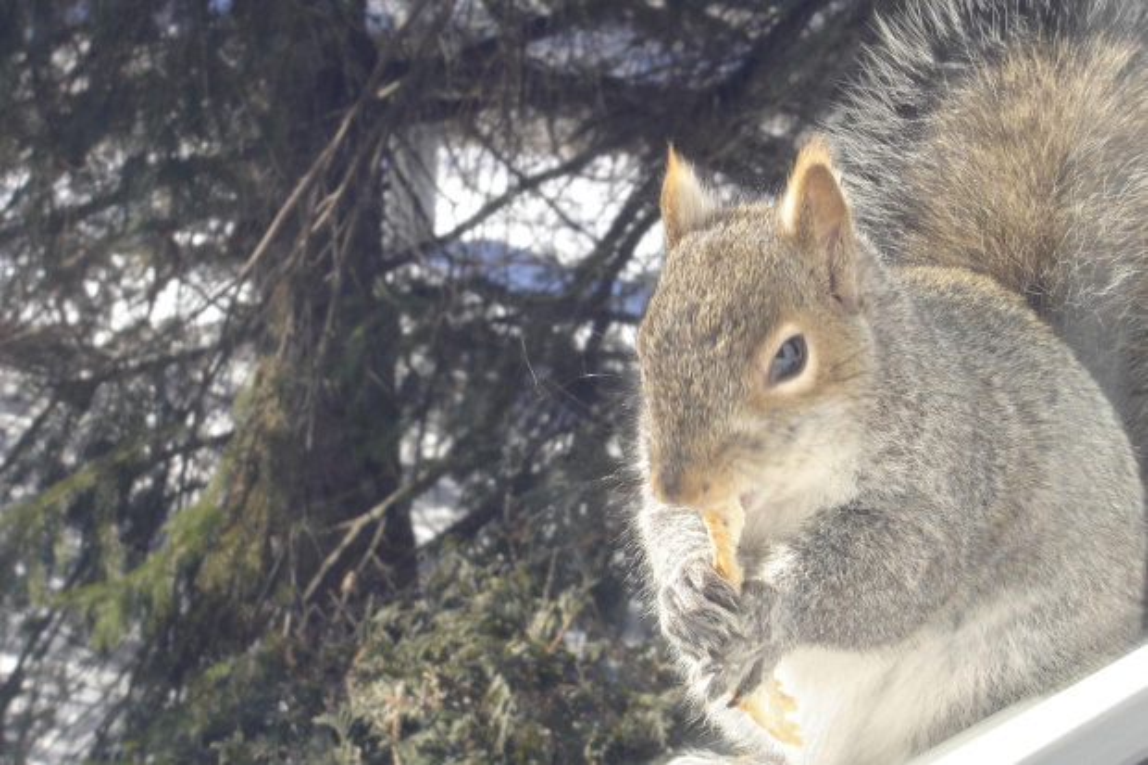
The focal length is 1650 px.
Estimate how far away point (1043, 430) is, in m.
0.30
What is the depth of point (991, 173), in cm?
34.7
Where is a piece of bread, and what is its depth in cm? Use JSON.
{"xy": [732, 571], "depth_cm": 28.2}
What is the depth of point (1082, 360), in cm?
32.7
